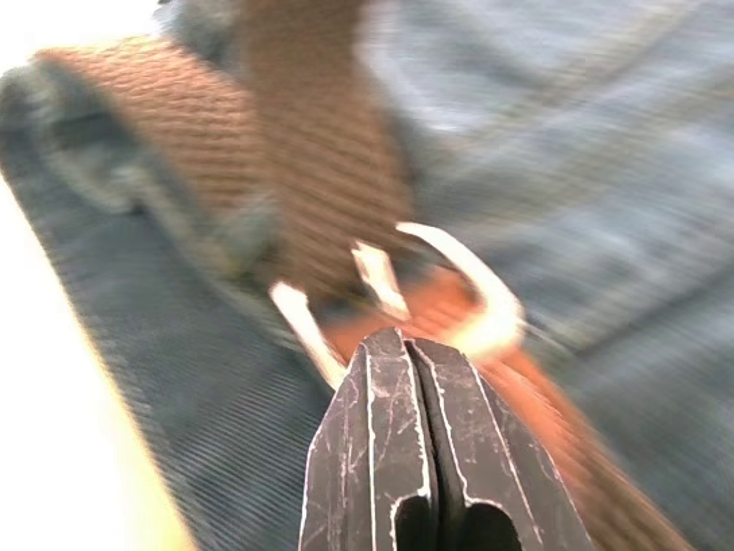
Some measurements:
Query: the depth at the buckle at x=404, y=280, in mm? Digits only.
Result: 122
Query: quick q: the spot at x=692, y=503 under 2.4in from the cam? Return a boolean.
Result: False
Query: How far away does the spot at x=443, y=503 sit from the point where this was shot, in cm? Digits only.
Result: 6
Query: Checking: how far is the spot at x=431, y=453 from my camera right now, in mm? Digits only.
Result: 64
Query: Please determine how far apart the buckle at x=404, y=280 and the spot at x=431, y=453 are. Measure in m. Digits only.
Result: 0.06
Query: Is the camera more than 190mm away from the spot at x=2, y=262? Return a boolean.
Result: False
